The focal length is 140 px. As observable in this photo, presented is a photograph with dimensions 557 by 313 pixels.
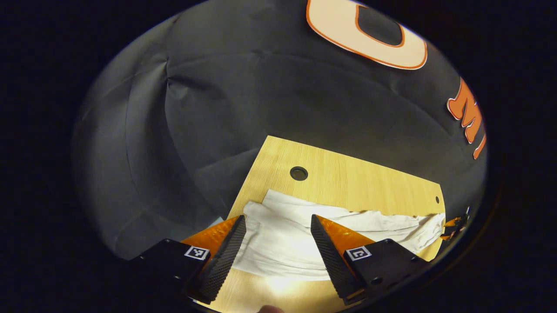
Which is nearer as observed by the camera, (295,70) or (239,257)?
(239,257)

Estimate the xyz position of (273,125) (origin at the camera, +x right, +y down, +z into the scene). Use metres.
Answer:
(-0.017, -0.127, 0.450)

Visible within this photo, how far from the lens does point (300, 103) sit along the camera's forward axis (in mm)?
348

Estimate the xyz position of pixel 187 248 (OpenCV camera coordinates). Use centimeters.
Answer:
(-6.3, 7.0, 6.1)

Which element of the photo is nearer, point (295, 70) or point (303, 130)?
point (295, 70)

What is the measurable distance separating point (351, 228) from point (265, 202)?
0.251 m

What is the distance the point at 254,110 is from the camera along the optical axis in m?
0.387

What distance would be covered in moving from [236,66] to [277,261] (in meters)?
0.538

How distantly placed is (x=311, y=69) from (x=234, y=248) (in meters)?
0.379

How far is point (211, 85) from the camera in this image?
275 mm

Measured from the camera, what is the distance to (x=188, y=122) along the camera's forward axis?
0.315 m

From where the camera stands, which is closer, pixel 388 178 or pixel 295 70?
pixel 295 70

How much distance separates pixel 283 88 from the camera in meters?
0.319

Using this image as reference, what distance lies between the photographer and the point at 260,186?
0.379 meters

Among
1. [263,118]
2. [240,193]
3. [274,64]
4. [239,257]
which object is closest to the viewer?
[239,257]

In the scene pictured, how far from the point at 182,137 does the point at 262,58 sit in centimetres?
32.2

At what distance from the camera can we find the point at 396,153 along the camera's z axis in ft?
1.255

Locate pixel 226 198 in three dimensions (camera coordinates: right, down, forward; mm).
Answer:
(-239, 206, 584)

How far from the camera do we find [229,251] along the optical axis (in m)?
0.082

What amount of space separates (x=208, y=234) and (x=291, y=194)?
0.296 metres

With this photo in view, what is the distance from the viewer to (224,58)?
8.92 inches

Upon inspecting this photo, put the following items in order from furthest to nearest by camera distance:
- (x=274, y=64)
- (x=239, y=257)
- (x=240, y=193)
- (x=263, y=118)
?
(x=263, y=118) → (x=240, y=193) → (x=274, y=64) → (x=239, y=257)

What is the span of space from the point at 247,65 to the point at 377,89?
32.2cm
